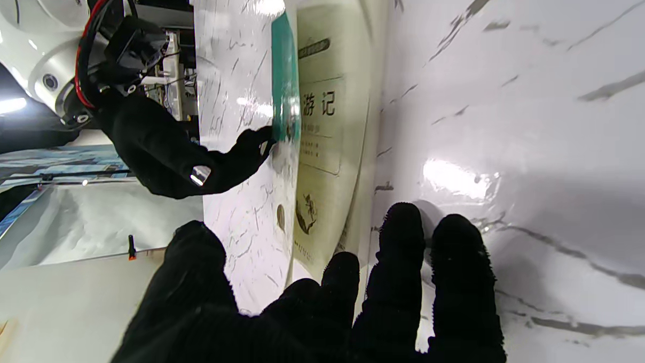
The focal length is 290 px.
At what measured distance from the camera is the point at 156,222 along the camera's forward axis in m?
2.131

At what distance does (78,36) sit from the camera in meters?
0.227

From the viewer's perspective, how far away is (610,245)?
84mm

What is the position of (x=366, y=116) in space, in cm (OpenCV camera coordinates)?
(2.3, -3.4, 15.7)

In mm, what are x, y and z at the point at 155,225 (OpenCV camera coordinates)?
(-1230, 326, 2085)

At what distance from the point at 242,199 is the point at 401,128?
351 millimetres

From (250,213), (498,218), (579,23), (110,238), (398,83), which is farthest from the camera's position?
(110,238)

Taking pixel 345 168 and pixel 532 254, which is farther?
pixel 345 168

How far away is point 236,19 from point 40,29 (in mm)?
243

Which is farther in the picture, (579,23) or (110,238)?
(110,238)

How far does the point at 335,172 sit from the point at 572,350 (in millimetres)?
127

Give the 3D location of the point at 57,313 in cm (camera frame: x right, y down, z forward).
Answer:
(-74.3, 36.9, 77.0)

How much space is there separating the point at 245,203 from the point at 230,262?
0.212 m

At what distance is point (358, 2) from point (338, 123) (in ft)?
0.200

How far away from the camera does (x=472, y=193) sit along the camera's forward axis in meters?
0.119

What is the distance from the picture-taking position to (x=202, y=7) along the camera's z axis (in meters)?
0.646

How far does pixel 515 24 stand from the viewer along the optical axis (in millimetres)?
101

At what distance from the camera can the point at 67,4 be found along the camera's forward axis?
0.228 m

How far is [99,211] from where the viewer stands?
2232mm

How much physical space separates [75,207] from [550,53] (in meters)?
3.052

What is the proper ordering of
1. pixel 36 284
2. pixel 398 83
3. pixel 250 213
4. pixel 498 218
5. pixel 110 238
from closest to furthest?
pixel 498 218 → pixel 398 83 → pixel 250 213 → pixel 36 284 → pixel 110 238

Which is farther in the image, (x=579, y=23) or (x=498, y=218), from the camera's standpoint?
(x=498, y=218)

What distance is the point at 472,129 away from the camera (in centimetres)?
11.8
